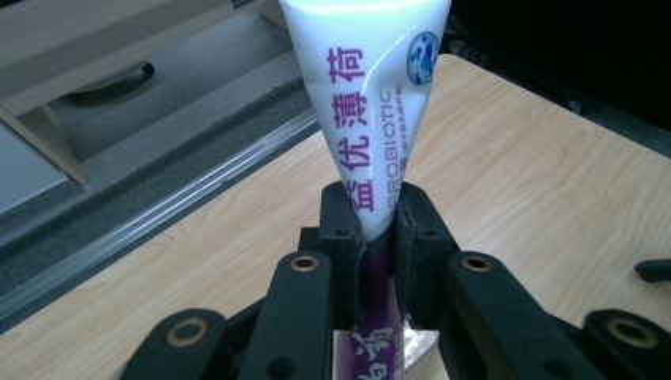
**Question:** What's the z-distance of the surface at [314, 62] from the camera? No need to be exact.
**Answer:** 8 centimetres

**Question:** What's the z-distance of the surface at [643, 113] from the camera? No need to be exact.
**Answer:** 72 centimetres

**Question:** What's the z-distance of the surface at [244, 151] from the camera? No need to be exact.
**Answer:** 130 centimetres

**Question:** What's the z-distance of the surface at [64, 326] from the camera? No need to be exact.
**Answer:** 35 centimetres

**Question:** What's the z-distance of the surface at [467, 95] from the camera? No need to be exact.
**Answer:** 50 centimetres

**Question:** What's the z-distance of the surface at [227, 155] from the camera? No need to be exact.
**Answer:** 130 centimetres

